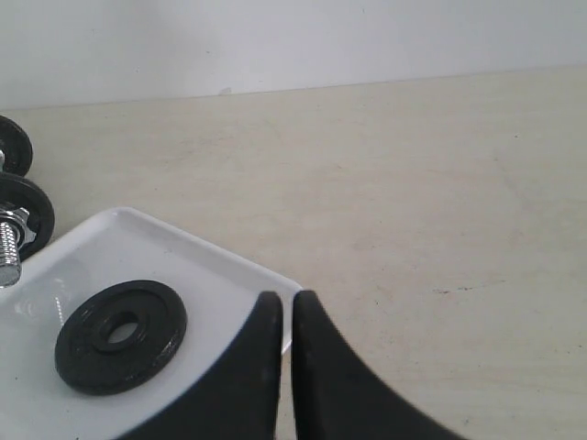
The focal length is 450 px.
After a quarter turn to the left, which edge would the dark disc @ (19, 192) be closer to, the bottom or top?
a: top
b: bottom
Answer: b
If an object at the centre and the dark disc @ (19, 192) were listed from right to left, would the dark disc @ (19, 192) be listed before or after the centre object?
a: before
b: after
Answer: b
Would the black disc @ (98, 366) mostly fit inside a crop of the image's left half?
a: no
b: yes
Answer: b
Working up from the photo's lower edge, would the dark disc @ (19, 192) be met sooner than the black disc @ (98, 366)?
a: yes
b: no
Answer: b
Which is safer from a crop that removes the bottom part of the photo, the dark disc @ (19, 192) or the black disc @ (98, 366)?
a: the dark disc
b: the black disc
Answer: a
